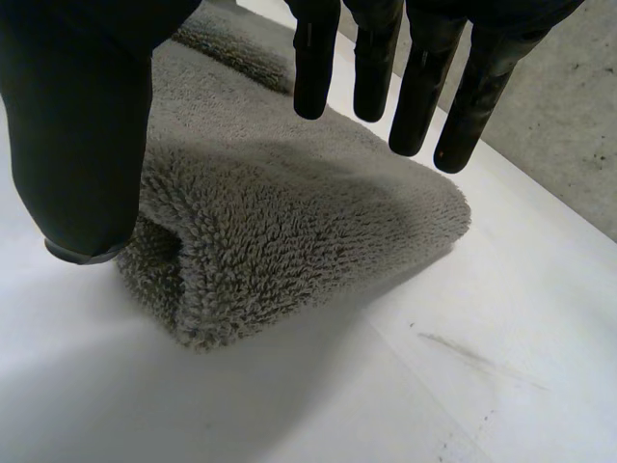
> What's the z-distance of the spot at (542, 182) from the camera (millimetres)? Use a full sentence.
The spot at (542, 182) lies at roughly 587 mm from the camera.
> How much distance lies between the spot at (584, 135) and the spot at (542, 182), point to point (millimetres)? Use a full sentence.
Taking depth into account, the spot at (584, 135) and the spot at (542, 182) are 84 mm apart.
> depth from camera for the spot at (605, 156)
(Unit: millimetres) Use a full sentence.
The spot at (605, 156) is at a depth of 530 mm.
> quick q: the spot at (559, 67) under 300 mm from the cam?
Nope
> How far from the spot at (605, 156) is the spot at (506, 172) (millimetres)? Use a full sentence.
The distance separating the spot at (506, 172) and the spot at (605, 156) is roughly 145 mm.
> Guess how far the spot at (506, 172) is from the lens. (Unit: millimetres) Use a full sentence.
In camera coordinates, the spot at (506, 172) has a depth of 527 mm.
